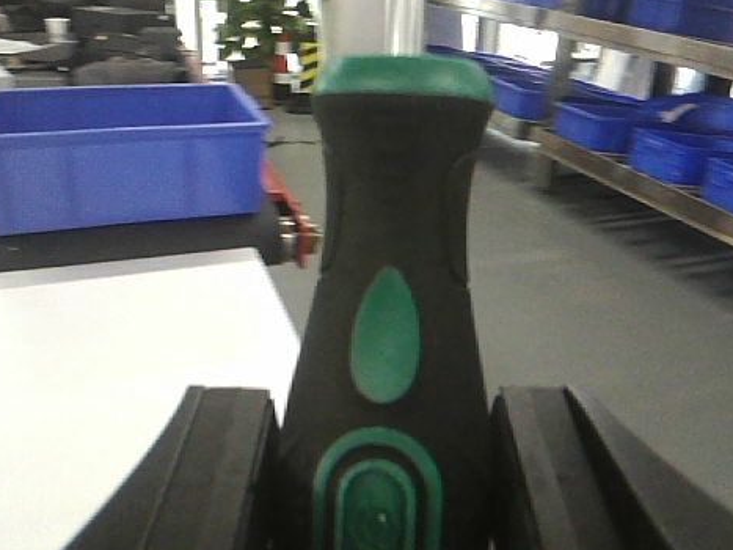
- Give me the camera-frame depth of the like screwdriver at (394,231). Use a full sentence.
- In this image, the depth of the like screwdriver at (394,231) is roughly 10.5 cm.
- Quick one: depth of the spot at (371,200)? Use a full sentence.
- Along the camera's viewing axis, the spot at (371,200) is 10.4 cm out.
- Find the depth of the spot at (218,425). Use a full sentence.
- Looking through the camera, the spot at (218,425) is about 10.0 cm away.
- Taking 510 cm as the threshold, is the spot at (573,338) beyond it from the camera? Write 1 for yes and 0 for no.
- 0
